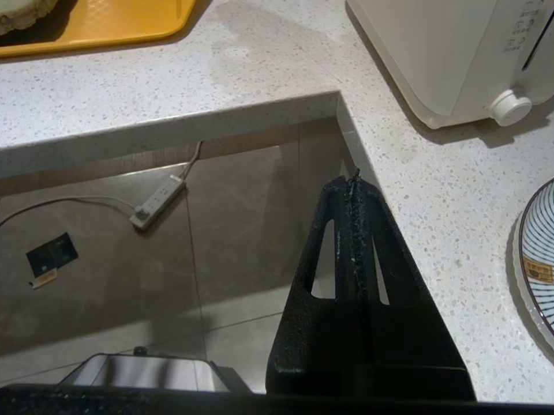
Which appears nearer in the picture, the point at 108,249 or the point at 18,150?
the point at 18,150

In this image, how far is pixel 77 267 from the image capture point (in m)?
1.216

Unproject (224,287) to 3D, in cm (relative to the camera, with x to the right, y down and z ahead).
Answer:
(-15.6, 24.6, 115.9)

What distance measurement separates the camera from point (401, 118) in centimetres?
34.2

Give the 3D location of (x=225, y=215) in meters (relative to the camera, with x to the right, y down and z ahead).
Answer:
(-0.169, 0.026, 1.284)

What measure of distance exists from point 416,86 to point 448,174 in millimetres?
79

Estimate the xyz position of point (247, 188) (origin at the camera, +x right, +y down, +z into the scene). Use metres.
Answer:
(-0.101, -0.068, 1.333)

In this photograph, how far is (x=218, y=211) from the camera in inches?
50.83

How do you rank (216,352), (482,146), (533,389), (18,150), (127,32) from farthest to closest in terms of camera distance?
(216,352)
(127,32)
(18,150)
(482,146)
(533,389)

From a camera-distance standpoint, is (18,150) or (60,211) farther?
(60,211)

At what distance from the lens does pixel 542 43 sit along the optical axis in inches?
9.34

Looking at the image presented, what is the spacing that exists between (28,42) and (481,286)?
0.473m

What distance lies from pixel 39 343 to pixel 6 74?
38.49 inches

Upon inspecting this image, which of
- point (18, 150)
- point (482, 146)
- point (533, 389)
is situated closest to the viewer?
point (533, 389)

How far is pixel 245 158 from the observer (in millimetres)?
1394

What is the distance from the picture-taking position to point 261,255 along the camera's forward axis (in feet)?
3.958

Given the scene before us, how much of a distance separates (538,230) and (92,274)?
4.018 ft

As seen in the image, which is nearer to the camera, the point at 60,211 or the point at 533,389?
the point at 533,389

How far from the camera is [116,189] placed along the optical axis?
1.358m

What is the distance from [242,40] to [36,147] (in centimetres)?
22.2

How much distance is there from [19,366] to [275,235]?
791 millimetres

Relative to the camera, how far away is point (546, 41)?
23.8cm

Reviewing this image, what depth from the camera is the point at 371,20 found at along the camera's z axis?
0.351m
